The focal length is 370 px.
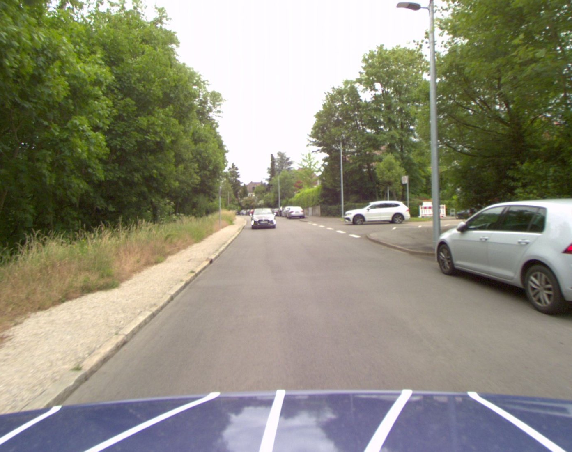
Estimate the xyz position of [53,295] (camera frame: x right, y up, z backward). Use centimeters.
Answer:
(-383, -114, -618)

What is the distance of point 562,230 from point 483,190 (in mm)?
12688

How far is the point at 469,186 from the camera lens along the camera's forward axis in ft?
50.9

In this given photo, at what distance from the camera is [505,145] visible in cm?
1209

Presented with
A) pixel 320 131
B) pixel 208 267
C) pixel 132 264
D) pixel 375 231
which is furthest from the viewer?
pixel 320 131

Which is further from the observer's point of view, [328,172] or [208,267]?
[328,172]

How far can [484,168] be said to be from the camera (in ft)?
46.0

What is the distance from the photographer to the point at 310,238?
17628mm

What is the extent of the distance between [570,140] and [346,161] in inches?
1221

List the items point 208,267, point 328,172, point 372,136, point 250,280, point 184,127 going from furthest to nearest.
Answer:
1. point 328,172
2. point 372,136
3. point 184,127
4. point 208,267
5. point 250,280

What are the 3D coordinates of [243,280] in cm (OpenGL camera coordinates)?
(-97, -121, -850)

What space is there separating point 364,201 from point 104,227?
33712 mm

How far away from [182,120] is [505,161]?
1308 cm

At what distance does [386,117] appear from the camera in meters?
37.2

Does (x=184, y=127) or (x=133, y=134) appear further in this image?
(x=184, y=127)

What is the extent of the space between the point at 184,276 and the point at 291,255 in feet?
14.4

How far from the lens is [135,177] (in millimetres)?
14193

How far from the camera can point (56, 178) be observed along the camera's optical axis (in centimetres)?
1050

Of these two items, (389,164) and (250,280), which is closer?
(250,280)

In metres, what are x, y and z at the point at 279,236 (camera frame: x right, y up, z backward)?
(-0.34, -0.51, -19.89)

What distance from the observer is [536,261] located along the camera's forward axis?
489cm

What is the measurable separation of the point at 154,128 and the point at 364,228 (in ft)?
46.2

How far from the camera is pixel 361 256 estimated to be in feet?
37.4
